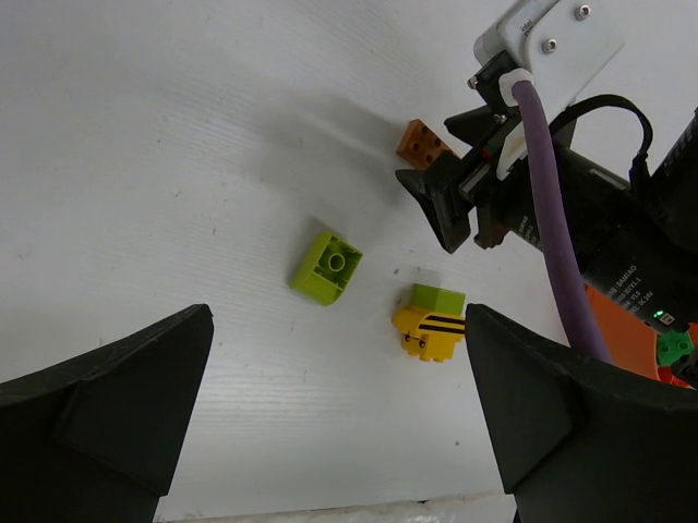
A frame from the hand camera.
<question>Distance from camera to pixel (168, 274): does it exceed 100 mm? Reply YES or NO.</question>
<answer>YES</answer>
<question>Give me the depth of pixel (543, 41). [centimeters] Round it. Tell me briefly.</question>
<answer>The distance from the camera to pixel (543, 41) is 17 cm.</answer>
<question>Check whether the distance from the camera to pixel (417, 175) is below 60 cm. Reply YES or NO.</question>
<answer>YES</answer>
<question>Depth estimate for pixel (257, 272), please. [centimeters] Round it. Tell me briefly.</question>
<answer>Pixel (257, 272) is at a depth of 30 cm.</answer>
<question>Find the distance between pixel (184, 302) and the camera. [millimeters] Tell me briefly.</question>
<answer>The estimated depth of pixel (184, 302) from the camera is 274 mm.</answer>
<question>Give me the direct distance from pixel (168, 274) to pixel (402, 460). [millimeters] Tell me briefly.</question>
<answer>The distance from pixel (168, 274) to pixel (402, 460) is 268 mm.</answer>
